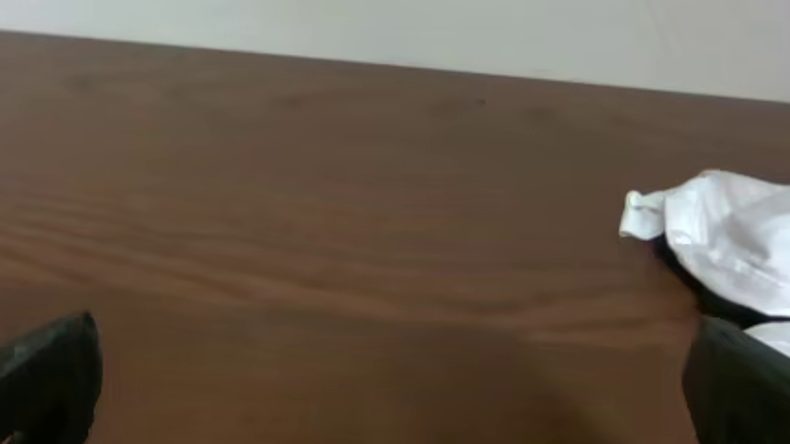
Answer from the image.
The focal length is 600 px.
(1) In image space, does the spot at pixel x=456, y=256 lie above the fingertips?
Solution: yes
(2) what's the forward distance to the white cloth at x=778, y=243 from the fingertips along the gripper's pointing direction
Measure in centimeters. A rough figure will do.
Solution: 18cm
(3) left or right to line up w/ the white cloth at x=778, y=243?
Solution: right
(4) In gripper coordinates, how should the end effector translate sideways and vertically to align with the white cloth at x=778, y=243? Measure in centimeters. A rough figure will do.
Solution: right: 19cm / down: 10cm
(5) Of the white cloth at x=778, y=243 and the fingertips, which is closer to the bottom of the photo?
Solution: the fingertips
